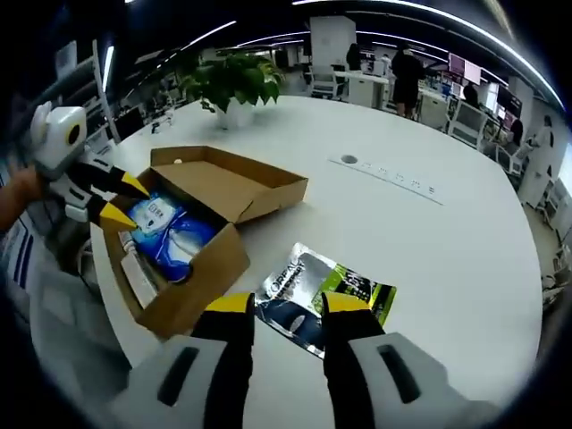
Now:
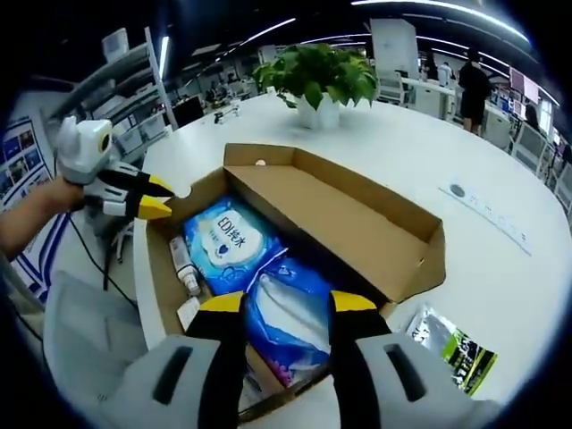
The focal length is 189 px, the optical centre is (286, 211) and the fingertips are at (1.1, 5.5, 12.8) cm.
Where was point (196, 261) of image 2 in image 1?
[134, 236]
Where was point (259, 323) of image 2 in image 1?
[167, 259]
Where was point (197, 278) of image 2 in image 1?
[135, 247]
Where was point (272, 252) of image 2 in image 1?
[177, 215]
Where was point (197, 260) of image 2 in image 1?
[135, 235]
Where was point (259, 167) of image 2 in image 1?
[177, 164]
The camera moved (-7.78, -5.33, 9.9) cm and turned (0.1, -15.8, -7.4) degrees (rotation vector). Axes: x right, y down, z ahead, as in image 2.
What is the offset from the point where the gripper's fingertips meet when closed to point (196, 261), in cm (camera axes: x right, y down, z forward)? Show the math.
Match in image 1: (134, 236)
Lens distortion: too large to triangulate
Estimated depth ≈ 23.3 cm
Right of the camera ≈ -12.5 cm
Down from the camera ≈ 6.9 cm
Offset = (right, down, depth) - fingertips = (-12.5, 6.9, 23.3) - (1.1, 5.5, 12.8) = (-13.6, 1.4, 10.5) cm
Is that point where the fingertips would close? no
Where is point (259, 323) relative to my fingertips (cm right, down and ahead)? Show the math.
Match in image 1: (167, 259)
Lens distortion: too large to triangulate
Estimated depth ≈ 13.9 cm
Right of the camera ≈ -2.3 cm
Down from the camera ≈ 9.5 cm
Offset = (right, down, depth) - fingertips = (-2.3, 9.5, 13.9) - (1.1, 5.5, 12.8) = (-3.4, 4.0, 1.1) cm
Is that point where the fingertips would close? no
